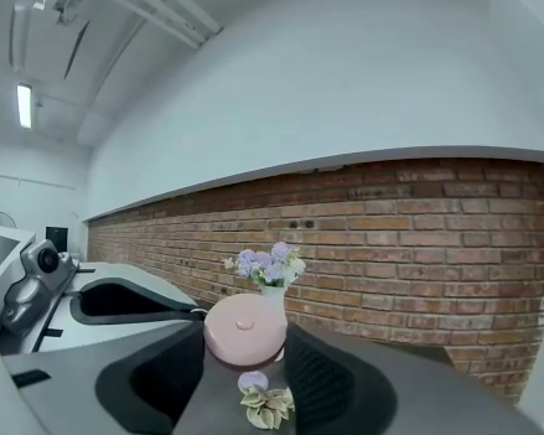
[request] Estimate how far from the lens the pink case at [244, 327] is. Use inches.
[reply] That's 3.5in.
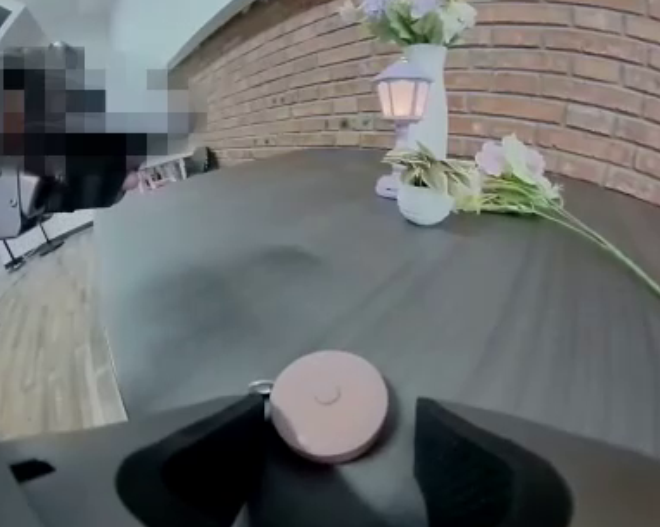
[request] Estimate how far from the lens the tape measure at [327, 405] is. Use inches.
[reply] That's 3.5in.
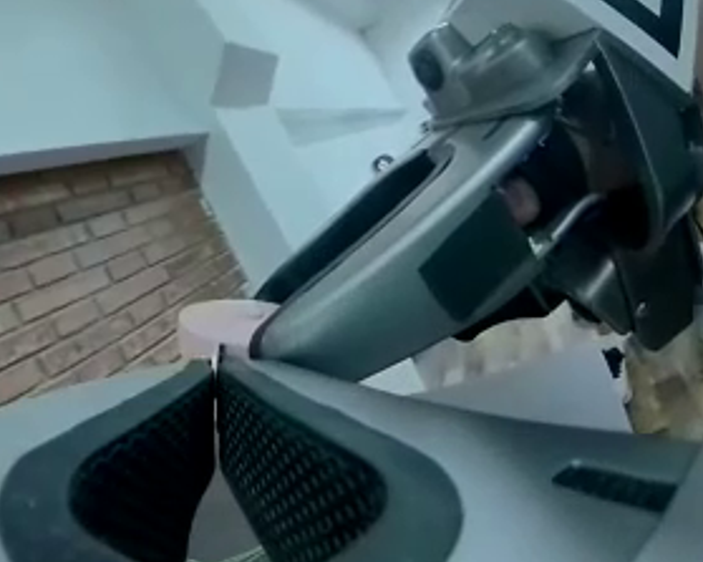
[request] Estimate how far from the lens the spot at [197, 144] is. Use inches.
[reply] That's 42.5in.
